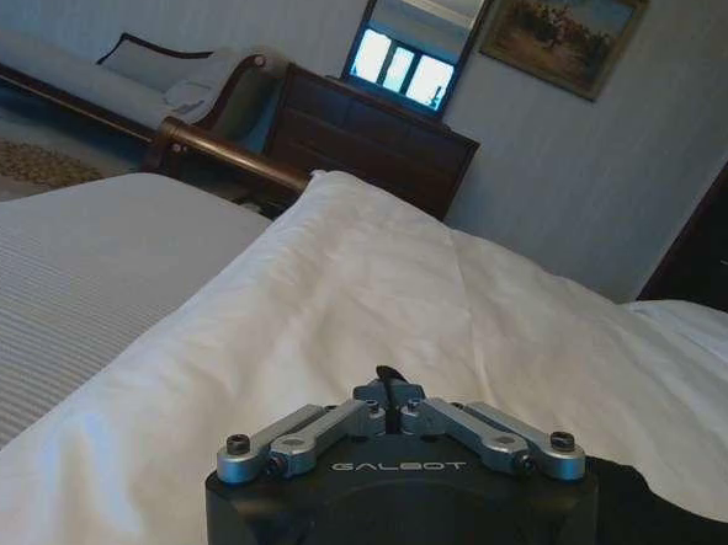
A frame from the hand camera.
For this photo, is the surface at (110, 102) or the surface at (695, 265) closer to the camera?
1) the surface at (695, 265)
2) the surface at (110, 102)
2)
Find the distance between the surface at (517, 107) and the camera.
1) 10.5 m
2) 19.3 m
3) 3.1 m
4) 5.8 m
3)
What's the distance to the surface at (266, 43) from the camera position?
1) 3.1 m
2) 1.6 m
1)
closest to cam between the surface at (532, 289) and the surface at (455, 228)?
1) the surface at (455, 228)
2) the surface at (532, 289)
2)
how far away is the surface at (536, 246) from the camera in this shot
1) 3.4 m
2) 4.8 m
1)
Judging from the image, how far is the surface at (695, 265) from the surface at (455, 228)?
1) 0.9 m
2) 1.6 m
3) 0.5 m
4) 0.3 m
2)
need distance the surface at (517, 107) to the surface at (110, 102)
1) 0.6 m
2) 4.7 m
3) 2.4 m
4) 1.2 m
3)
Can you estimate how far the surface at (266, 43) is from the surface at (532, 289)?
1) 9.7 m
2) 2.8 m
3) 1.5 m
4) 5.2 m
2)
